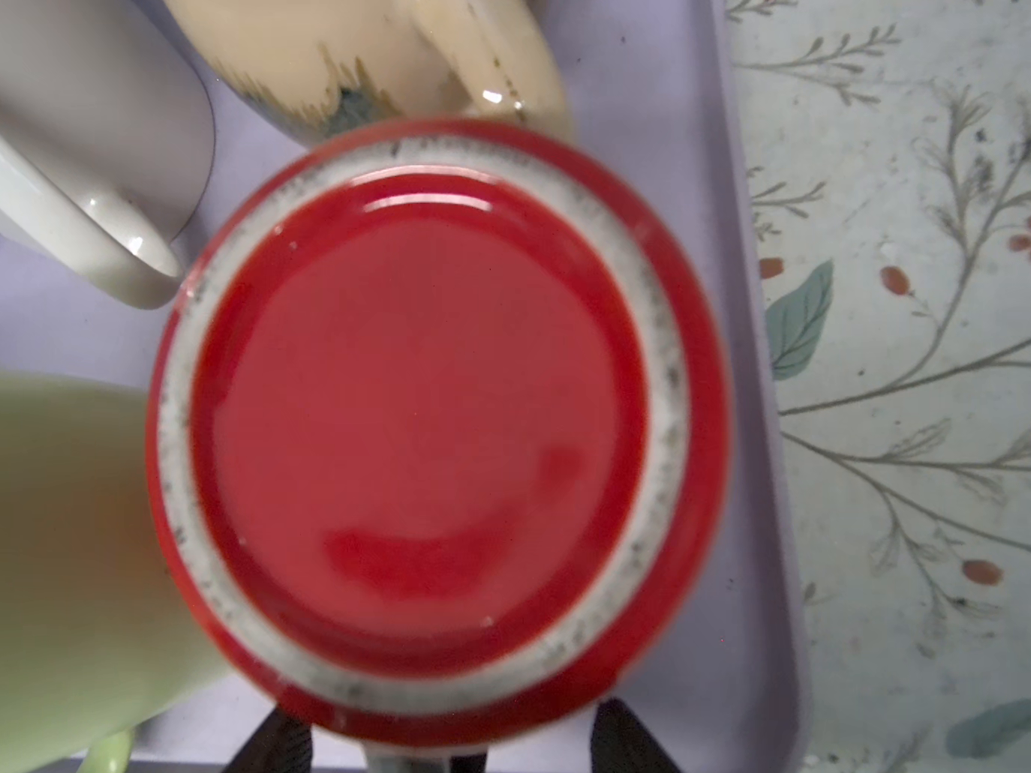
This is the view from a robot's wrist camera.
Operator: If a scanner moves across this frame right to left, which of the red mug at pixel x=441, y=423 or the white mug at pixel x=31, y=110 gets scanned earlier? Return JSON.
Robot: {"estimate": "the red mug"}
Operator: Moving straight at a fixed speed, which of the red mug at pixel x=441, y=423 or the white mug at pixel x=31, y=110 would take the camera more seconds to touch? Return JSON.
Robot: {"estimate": "the white mug"}
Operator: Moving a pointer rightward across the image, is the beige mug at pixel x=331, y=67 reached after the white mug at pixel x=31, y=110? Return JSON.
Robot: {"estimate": "yes"}
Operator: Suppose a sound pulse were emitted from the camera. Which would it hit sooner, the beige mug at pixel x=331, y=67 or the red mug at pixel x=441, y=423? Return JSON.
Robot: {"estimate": "the red mug"}
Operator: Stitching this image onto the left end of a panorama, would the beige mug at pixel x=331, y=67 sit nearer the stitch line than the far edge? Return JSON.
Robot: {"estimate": "no"}
